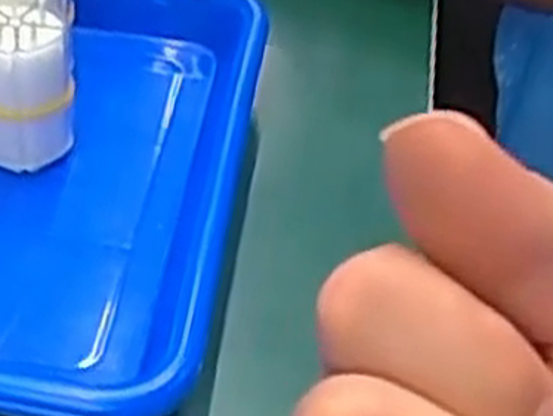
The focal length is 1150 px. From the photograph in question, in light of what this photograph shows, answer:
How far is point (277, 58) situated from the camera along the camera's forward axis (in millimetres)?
590

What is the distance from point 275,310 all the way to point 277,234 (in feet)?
0.151

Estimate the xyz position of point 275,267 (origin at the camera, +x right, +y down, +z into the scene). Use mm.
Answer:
(-1, 32, 623)

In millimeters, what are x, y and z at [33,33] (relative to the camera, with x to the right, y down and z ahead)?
(-90, -64, 418)

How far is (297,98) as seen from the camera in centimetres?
58.4

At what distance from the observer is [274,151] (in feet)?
1.957

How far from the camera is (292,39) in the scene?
0.599 m

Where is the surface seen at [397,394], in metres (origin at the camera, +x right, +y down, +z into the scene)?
(0.019, 0.029, 0.182)

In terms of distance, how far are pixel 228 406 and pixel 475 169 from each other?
1.540 ft

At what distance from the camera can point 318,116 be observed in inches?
22.98

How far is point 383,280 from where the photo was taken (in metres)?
0.189

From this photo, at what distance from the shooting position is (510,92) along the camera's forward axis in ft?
2.257

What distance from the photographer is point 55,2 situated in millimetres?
446

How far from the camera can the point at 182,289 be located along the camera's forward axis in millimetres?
401

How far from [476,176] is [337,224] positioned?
1.372 feet

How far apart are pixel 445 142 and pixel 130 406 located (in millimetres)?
180
